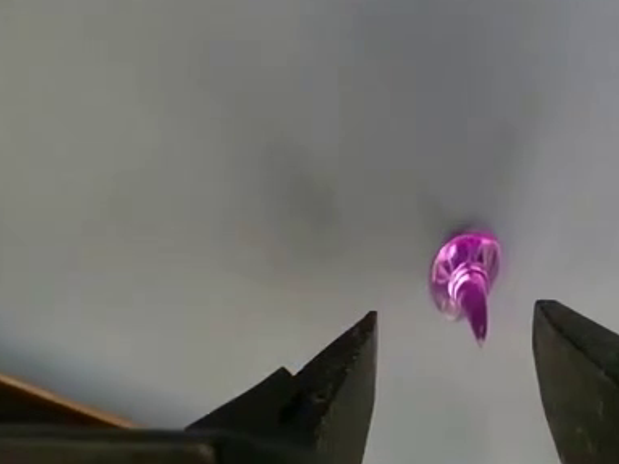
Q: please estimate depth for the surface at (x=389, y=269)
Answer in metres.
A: 0.119
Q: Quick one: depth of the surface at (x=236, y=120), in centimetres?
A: 10.3
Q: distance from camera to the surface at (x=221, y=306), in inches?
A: 5.0
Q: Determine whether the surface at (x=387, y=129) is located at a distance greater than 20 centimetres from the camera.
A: Nope.
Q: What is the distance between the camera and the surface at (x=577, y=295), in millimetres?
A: 119
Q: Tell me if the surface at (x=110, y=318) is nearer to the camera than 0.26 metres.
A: Yep.
